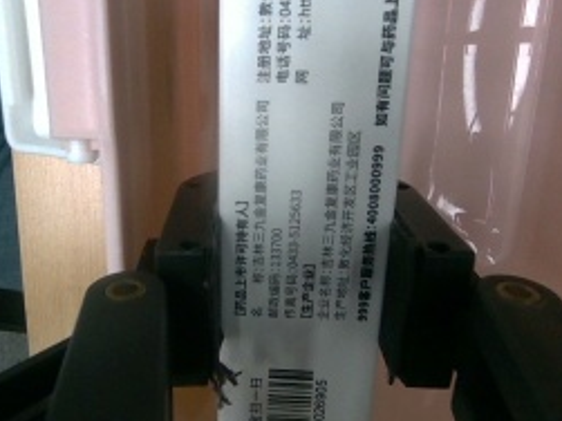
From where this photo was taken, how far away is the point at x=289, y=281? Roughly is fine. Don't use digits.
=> Seven centimetres.
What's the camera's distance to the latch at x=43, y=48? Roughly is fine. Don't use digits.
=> Eight centimetres.
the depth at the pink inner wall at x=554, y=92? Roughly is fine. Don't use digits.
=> Twenty-one centimetres.
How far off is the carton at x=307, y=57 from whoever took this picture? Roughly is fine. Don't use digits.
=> Six centimetres.
